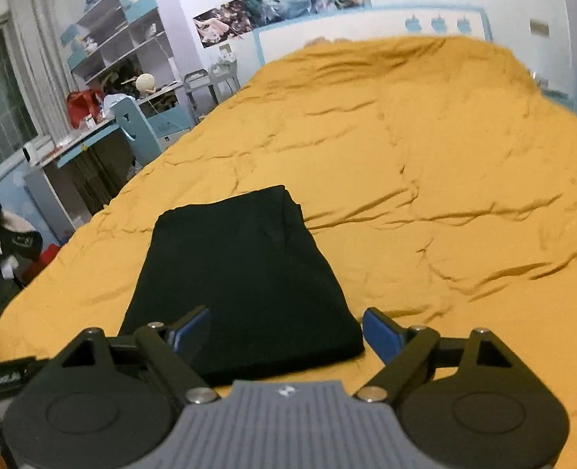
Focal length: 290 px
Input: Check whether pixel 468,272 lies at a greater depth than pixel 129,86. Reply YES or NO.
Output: NO.
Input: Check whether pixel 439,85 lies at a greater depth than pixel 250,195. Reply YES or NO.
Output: YES.
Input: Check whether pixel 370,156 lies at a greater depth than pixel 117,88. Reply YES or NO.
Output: NO.
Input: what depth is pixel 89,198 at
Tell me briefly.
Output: Approximately 2391 mm.
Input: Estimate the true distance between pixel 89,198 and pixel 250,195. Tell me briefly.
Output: Looks like 2640 mm.
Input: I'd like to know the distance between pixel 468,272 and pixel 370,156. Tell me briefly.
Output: Close to 389 mm.
